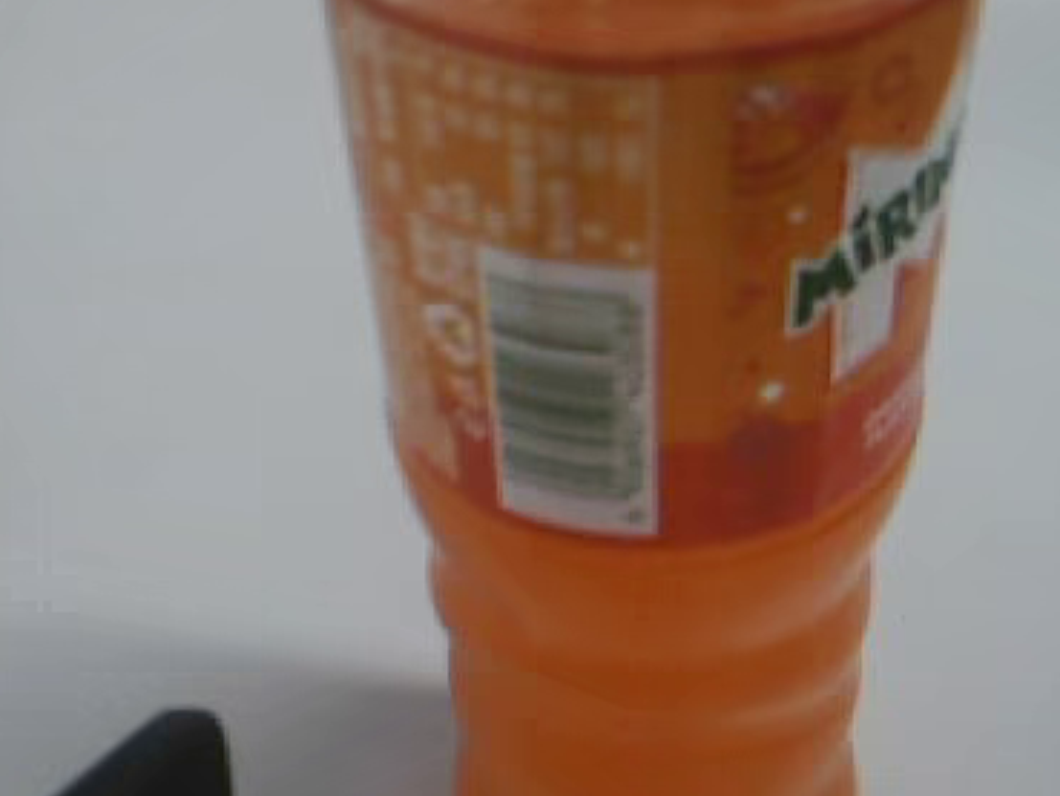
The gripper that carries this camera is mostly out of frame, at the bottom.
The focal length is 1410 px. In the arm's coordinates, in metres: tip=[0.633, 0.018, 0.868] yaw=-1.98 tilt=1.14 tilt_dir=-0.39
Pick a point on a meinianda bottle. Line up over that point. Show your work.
Meinianda bottle: at (659, 501)
Spot straight below the gripper: below the picture
Error right in the picture: about 0.001 m
Error up in the picture: about 0.026 m
Picture right, in the arm's axes = (cos(yaw), sin(yaw)) = (cos(-1.98), sin(-1.98)) = (-0.398, -0.917)
Picture up, in the arm's axes = (-sin(yaw), cos(yaw)) = (0.917, -0.398)
Move = error right * picture right + error up * picture up = 0.001 * (-0.398, -0.917) + 0.026 * (0.917, -0.398) = (0.023, -0.011) m
Target = tip + move = (0.633, 0.018) + (0.023, -0.011) = (0.656, 0.007) m
Length of the move = sqrt(0.023^2 + (-0.011)^2) = 0.025 m
Lined up to begin with (within 0.02 m)? 0.025 >= 0.02, so no
